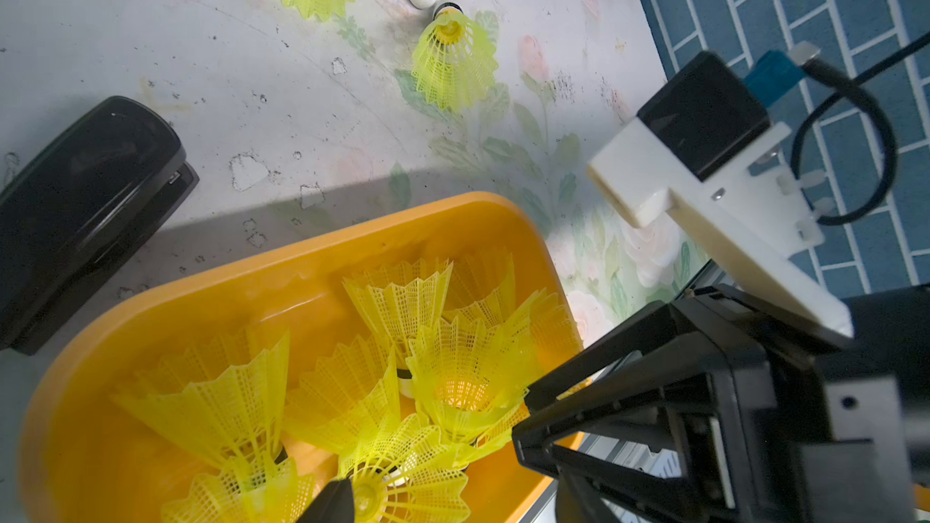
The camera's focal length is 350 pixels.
forward reach from the fingertips to the orange tray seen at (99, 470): 0.8 inches
the shuttlecock seen at (456, 64) separation from fingertips: 12.0 inches
lateral correction for the orange tray: Left
